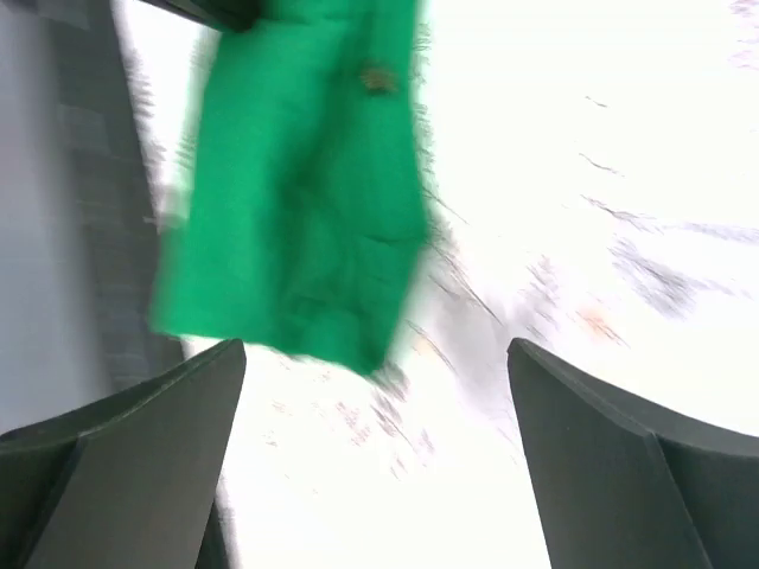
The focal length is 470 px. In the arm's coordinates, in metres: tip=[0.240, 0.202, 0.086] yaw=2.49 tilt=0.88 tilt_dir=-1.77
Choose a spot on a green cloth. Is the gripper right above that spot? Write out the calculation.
Green cloth: pixel (293, 255)
Going straight down, the gripper lands at: (454, 315)
Offset right in the image ≈ -0.077 m
Offset up in the image ≈ 0.027 m
Image right, in the arm's axes = (cos(yaw), sin(yaw)) = (cos(2.49), sin(2.49)) = (-0.795, 0.606)
Image up, in the arm's axes = (-sin(yaw), cos(yaw)) = (-0.606, -0.795)
Move = offset right × image right + offset up × image up = -0.077 × (-0.795, 0.606) + 0.027 × (-0.606, -0.795) = (0.045, -0.068) m
Goal = tip + move = (0.240, 0.202) + (0.045, -0.068) = (0.285, 0.134) m
Distance to move = √(0.045² + (-0.068)²) = 0.082 m
Lined up (within 0.02 m)? 0.082 ≥ 0.02, so no
